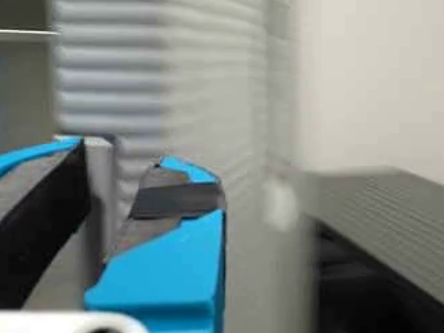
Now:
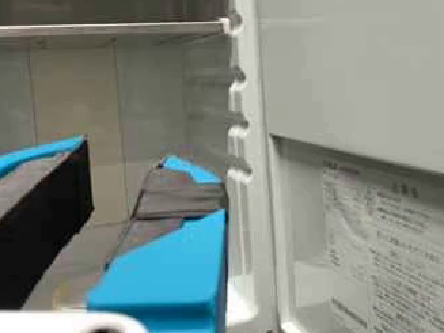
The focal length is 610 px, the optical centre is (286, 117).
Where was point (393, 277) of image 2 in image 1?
hidden
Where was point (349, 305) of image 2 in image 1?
out of view
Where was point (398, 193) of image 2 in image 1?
hidden
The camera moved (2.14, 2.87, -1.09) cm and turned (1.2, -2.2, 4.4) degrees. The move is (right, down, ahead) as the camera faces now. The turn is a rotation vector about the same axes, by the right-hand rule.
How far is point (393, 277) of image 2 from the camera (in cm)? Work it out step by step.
Match in image 1: hidden, so can't triangulate
Depth ~ 34.8 cm
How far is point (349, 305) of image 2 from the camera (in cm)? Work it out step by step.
Match in image 1: out of view, so can't triangulate
Depth ~ 40.6 cm
